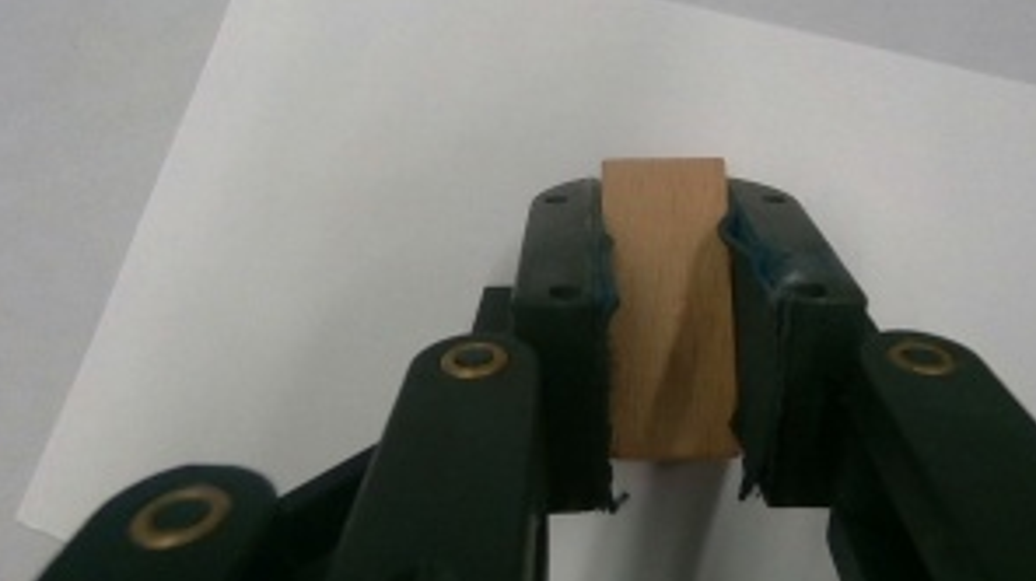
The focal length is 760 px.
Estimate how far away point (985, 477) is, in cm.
6.1
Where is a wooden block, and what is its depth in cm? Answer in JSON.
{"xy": [673, 383], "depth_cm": 9.6}
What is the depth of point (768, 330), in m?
0.08
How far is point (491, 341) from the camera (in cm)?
7.9
